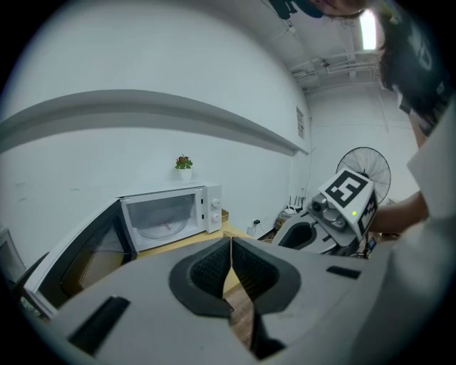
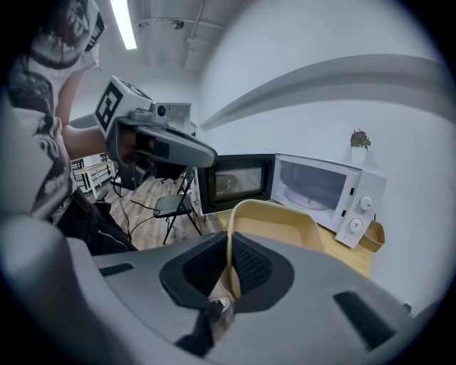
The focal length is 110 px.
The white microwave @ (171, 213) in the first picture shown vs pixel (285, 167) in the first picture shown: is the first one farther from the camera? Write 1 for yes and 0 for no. 0
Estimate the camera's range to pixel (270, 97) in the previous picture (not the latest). roughly 1.04 m
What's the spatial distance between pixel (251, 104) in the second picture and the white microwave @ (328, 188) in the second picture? roughly 1.08 m
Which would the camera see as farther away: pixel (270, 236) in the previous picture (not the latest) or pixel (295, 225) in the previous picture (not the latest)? pixel (270, 236) in the previous picture (not the latest)
